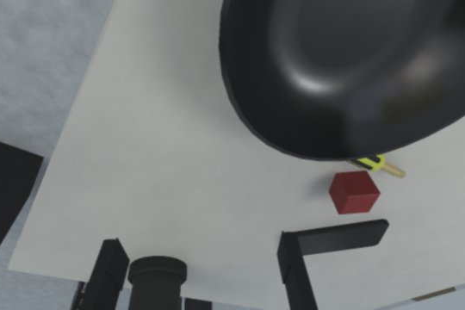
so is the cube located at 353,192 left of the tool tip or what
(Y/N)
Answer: N
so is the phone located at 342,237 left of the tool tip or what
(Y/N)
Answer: N
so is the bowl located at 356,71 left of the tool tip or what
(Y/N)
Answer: N
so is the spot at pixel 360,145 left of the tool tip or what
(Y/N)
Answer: N
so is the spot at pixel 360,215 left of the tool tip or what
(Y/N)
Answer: N
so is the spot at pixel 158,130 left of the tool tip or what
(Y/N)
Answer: Y
